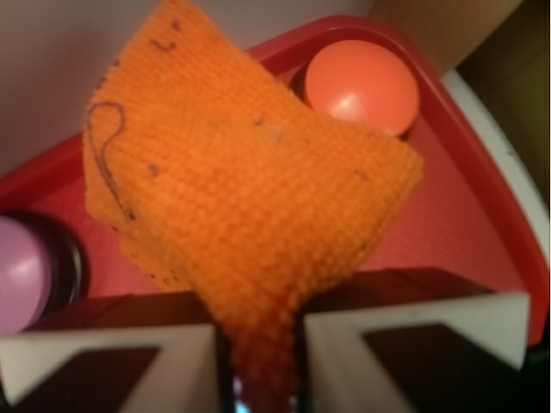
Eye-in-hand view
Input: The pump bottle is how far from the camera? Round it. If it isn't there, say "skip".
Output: skip
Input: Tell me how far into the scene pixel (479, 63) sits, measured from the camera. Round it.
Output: 22 cm
